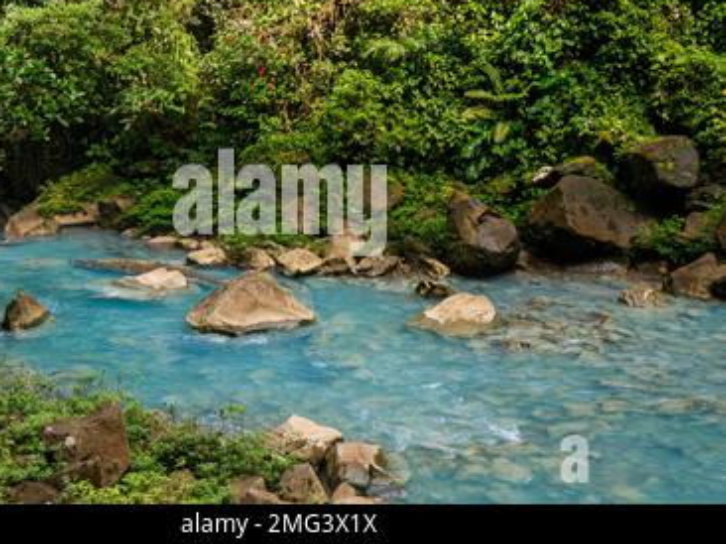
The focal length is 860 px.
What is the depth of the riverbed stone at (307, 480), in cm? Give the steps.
Endpoints: (278, 490), (327, 490)
Physical size ≈ 32.8 cm
Size in pixels = 327 - 278 = 49 px
Depth = focal length * physical size / size in pixels = 860 * 32.8 / 49 = 575.7 cm
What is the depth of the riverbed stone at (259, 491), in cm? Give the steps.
Endpoints: (230, 500), (281, 500)
Physical size ≈ 33.5 cm
Size in pixels = 281 - 230 = 51 px
Depth = focal length * physical size / size in pixels = 860 * 33.5 / 51 = 564.9 cm
